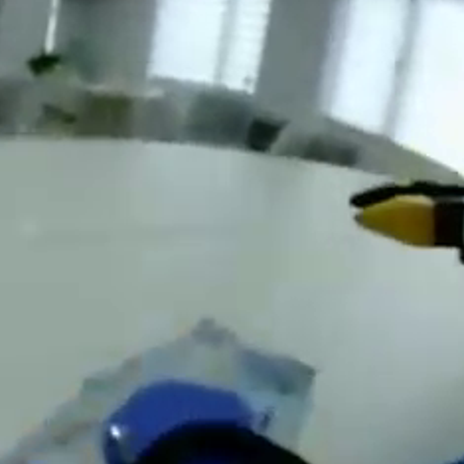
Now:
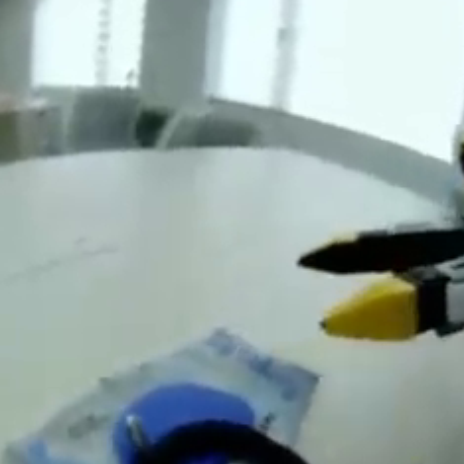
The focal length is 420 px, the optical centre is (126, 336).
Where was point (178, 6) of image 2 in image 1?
[301, 20]
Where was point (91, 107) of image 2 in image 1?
[207, 105]
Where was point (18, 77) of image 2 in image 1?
[137, 64]
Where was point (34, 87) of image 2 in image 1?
[151, 77]
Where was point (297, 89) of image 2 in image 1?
[407, 121]
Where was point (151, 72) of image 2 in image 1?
[267, 80]
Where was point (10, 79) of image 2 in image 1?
[128, 65]
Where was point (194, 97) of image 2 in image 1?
[309, 112]
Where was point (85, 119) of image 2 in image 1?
[200, 115]
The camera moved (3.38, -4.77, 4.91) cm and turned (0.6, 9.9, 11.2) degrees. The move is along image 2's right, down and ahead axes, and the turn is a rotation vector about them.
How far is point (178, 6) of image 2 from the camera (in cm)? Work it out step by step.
Same point in image 1: (301, 20)
Lens distortion: too large to triangulate
Depth by eye ≈ 231.6 cm
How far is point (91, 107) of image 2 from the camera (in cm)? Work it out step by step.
Same point in image 1: (207, 105)
Lens distortion: too large to triangulate
Depth by eye ≈ 232.5 cm
